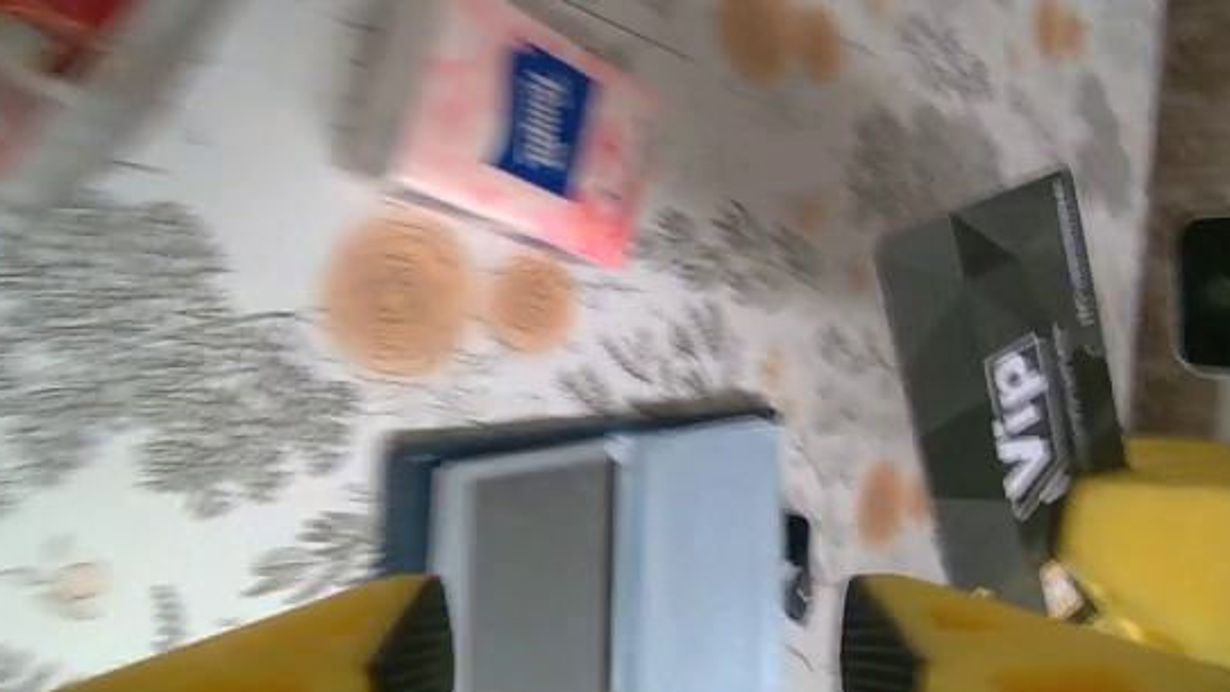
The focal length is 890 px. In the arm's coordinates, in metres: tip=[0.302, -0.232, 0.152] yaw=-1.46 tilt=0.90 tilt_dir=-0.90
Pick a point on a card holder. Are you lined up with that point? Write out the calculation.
Card holder: at (602, 609)
Spot straight below the gripper: (180, 449)
Error right in the picture ≈ 0.113 m
Error up in the picture ≈ -0.064 m
Picture right, in the arm's axes = (cos(yaw), sin(yaw)) = (cos(-1.46), sin(-1.46)) = (0.111, -0.994)
Picture up, in the arm's axes = (-sin(yaw), cos(yaw)) = (0.994, 0.111)
Move = error right × picture right + error up × picture up = 0.113 × (0.111, -0.994) + (-0.064) × (0.994, 0.111) = (-0.051, -0.119) m
New position = tip + move = (0.302, -0.232) + (-0.051, -0.119) = (0.251, -0.351) m
Distance to move = √((-0.051)² + (-0.119)²) = 0.129 m
Lined up (within 0.02 m)? 0.129 ≥ 0.02, so no
